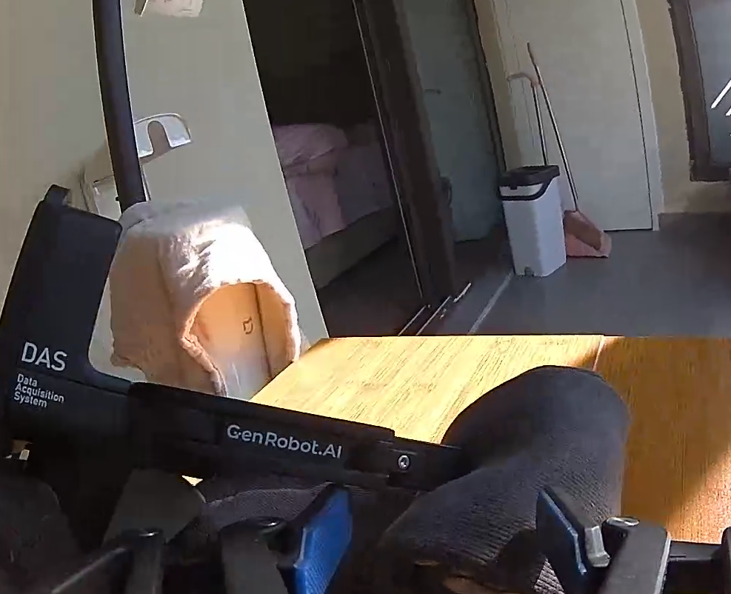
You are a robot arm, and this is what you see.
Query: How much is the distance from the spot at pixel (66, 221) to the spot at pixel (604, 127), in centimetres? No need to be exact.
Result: Roughly 250 centimetres
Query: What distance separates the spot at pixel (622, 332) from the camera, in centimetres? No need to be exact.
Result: Roughly 155 centimetres
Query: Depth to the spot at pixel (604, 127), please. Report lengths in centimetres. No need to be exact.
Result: Roughly 225 centimetres
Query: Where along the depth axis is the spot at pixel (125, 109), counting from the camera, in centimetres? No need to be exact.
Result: Roughly 48 centimetres
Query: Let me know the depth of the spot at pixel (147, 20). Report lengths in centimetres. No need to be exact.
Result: Roughly 72 centimetres
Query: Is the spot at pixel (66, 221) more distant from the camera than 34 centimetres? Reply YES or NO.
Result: NO
